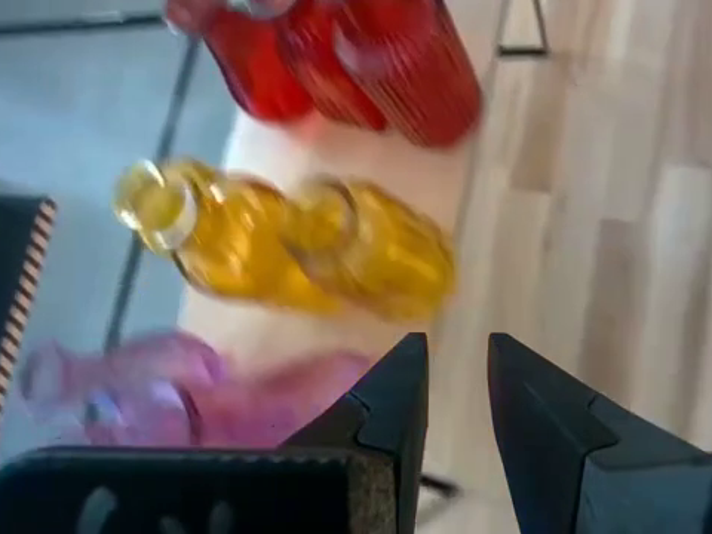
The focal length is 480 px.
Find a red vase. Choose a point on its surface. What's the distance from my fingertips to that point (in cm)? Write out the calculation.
Where the fingertips would meet: at (464, 355), depth ~ 11.0 cm
Red vase: at (402, 52), depth ~ 22.7 cm
Ahead = object depth - fingertip depth = 22.7 - 11.0 = 11.7 cm
Right of the fingertips ~ -1.8 cm
Down from the fingertips ~ -12.3 cm
Distance = sqrt(ahead**2 + right**2 + down**2) = sqrt(11.7**2 + (-1.8)**2 + (-12.3)**2) = 17.1 cm
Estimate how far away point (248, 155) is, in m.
0.361
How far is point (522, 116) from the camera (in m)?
0.450
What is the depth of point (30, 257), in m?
2.039
